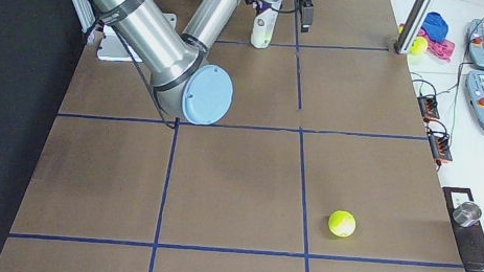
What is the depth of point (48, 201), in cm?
109.4
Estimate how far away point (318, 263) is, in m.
0.995
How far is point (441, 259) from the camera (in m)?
1.000
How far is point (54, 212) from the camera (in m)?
1.076
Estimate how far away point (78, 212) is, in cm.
107.8
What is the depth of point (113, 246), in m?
1.021
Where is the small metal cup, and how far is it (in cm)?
(467, 212), 109.4 cm
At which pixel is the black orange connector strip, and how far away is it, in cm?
(439, 143), 128.7 cm
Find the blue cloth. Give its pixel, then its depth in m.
(435, 26), 1.669 m
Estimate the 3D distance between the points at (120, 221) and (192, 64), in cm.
55.1
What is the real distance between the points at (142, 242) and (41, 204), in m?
0.319
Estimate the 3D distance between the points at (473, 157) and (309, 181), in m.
0.615
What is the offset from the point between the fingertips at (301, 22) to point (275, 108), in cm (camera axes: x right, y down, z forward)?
-5.4, 23.4, 17.9
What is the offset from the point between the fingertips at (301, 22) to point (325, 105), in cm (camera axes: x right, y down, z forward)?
11.7, 22.3, 18.8
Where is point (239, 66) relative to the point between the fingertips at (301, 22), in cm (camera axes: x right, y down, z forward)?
-16.9, 7.3, 29.3
